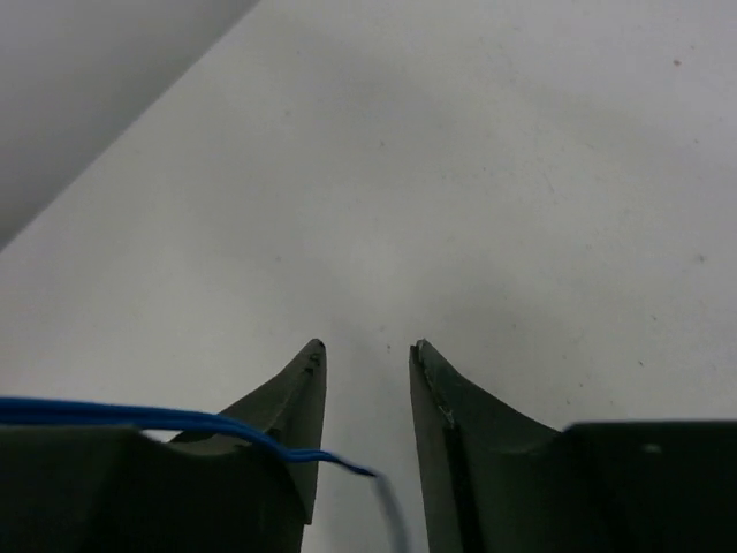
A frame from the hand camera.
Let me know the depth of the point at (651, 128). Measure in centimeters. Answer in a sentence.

From where the picture was taken, the point at (651, 128) is about 19.9 centimeters away.

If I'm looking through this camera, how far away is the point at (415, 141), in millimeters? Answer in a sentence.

The estimated depth of the point at (415, 141) from the camera is 259 millimeters.

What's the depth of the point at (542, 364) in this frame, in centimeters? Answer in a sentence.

The depth of the point at (542, 364) is 17.6 centimeters.

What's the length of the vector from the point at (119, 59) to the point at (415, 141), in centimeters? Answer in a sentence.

Between the point at (119, 59) and the point at (415, 141), the distance is 41.4 centimeters.

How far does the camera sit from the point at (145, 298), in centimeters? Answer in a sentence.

The depth of the point at (145, 298) is 30.6 centimeters.

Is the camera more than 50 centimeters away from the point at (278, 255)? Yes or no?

no

